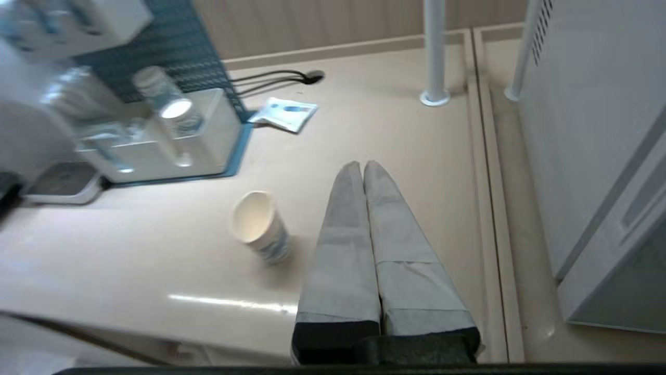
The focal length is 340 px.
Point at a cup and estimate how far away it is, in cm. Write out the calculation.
Location: (257, 225)
Edge pixels: (244, 196), (273, 263)
Apparent size = √((273 − 244)² + (263 − 196)²) = 73 px
Physical size ≈ 10.4 cm
Depth = focal length × physical size ÷ apparent size = 340 × 10.4 ÷ 73 = 48.4 cm
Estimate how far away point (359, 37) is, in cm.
81.4
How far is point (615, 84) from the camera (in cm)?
26.1
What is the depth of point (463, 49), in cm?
75.2
